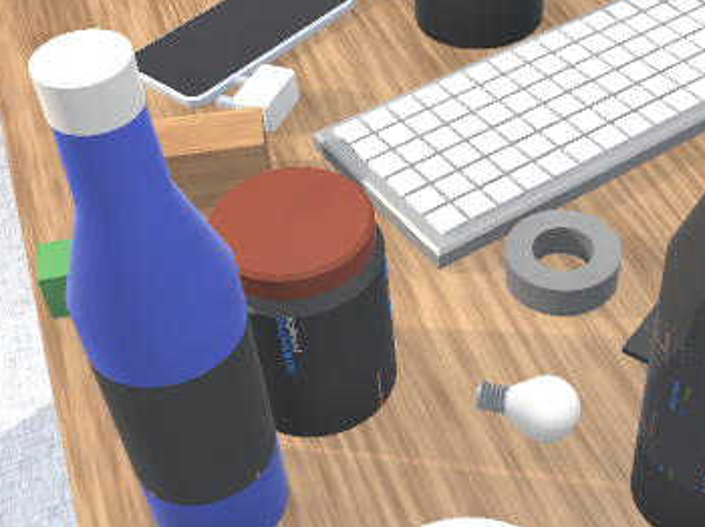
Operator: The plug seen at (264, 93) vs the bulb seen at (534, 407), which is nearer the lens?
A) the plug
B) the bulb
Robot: B)
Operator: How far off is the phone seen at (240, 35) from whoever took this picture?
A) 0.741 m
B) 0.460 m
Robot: A)
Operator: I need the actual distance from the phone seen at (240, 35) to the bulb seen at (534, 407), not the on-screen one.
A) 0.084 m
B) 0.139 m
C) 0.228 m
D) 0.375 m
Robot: D)
